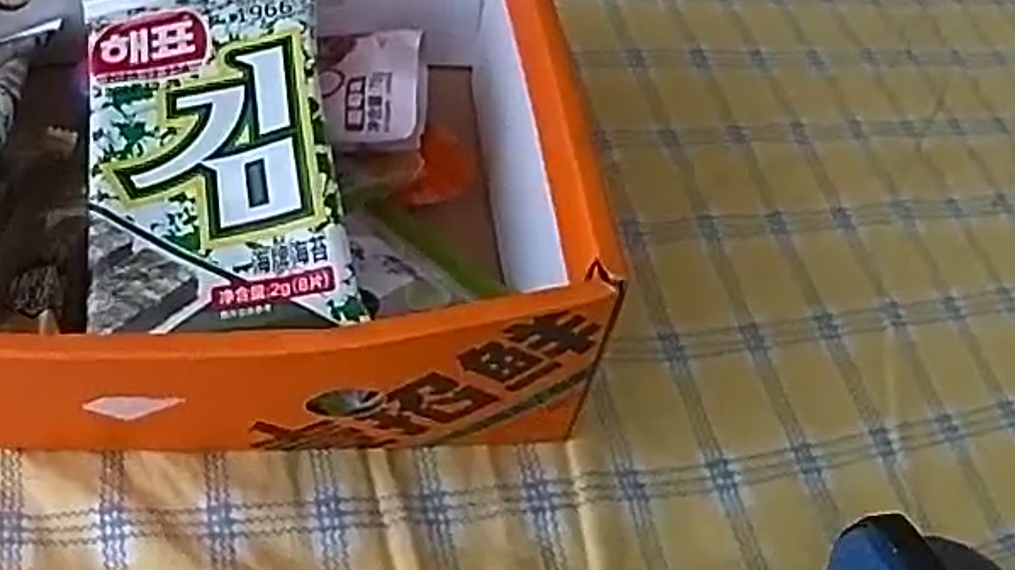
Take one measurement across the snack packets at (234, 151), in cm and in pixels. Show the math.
Actual span ≈ 7.0 cm
Edge pixels: (86, 174), (326, 138)
Apparent span = √((326 - 86)² + (174 - 138)²) = 243 px
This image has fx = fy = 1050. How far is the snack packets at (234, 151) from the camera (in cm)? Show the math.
Distance = focal length · actual span / apparent span = 1050 · 7.0 / 243 = 30.2 cm
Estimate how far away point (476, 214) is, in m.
0.343
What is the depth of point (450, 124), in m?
0.378
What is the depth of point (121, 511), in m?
0.266
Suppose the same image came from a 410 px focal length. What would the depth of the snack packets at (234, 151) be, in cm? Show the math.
Distance = focal length · actual span / apparent span = 410 · 7.0 / 243 = 11.8 cm
